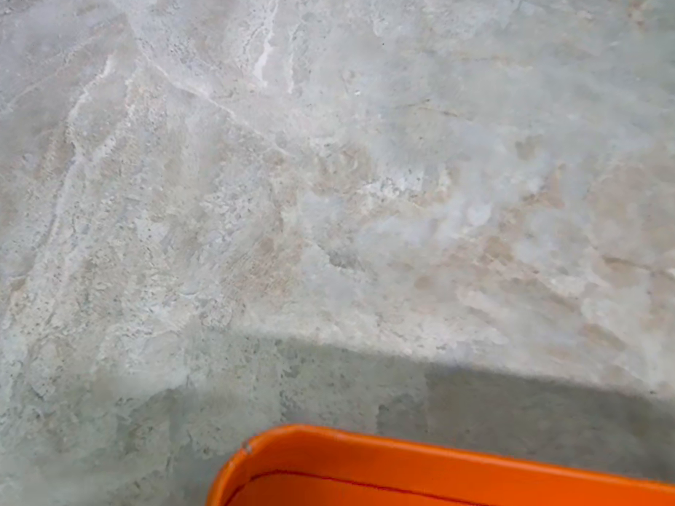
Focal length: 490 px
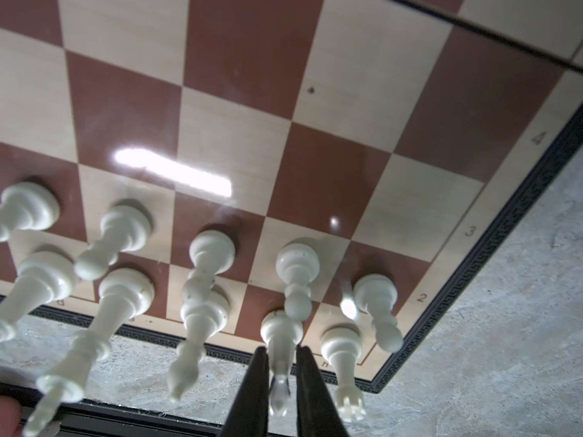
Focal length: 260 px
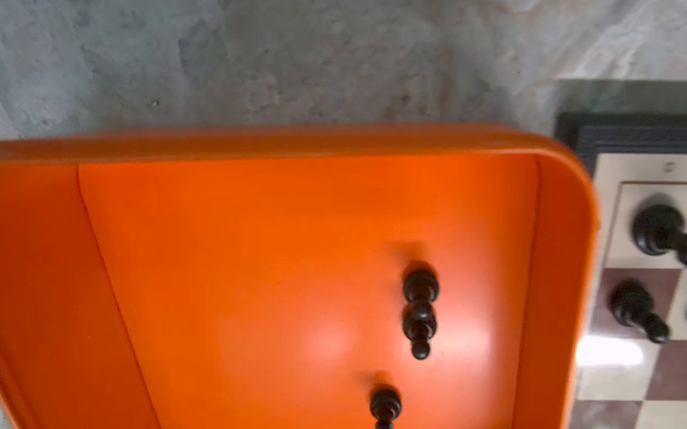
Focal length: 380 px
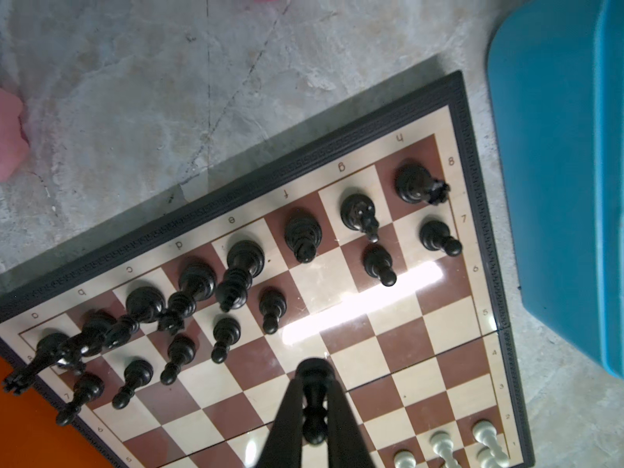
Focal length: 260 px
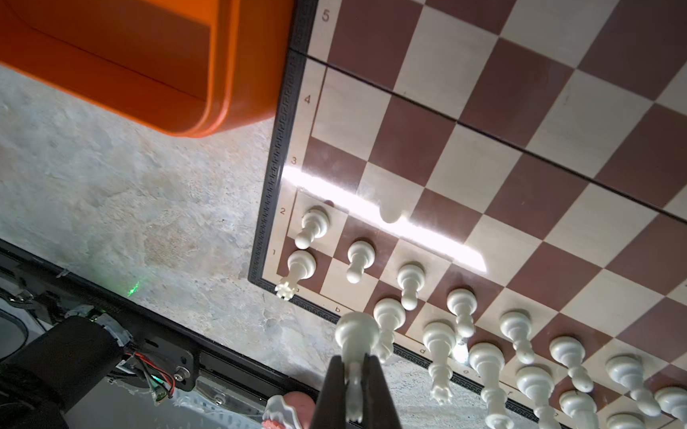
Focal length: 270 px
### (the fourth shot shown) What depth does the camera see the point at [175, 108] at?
About 135 millimetres.

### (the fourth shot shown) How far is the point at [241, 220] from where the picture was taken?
About 138 millimetres.

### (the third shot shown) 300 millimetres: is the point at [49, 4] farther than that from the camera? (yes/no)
No.

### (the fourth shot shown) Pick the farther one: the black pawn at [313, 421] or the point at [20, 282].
The point at [20, 282].

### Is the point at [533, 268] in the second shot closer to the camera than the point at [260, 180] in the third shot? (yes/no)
Yes.

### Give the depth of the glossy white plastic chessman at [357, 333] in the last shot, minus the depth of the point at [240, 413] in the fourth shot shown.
-80 millimetres.

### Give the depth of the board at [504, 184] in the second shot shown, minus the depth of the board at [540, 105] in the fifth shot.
-24 millimetres.

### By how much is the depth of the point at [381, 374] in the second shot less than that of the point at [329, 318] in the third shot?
39 millimetres.

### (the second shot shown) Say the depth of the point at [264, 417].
About 68 millimetres.

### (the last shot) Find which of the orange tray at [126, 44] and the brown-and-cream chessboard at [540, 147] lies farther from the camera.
The orange tray.

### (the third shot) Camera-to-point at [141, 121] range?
About 167 millimetres.

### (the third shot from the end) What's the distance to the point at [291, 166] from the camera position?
About 156 millimetres.

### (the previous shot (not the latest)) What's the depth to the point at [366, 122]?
About 128 millimetres.

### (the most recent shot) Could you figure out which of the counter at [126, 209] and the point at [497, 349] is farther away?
The counter at [126, 209].

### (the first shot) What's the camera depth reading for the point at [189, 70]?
About 257 millimetres.

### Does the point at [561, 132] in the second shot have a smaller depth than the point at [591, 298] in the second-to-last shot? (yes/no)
Yes.

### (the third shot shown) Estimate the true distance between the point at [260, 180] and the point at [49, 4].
About 85 millimetres.

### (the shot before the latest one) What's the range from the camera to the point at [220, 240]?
About 140 millimetres.

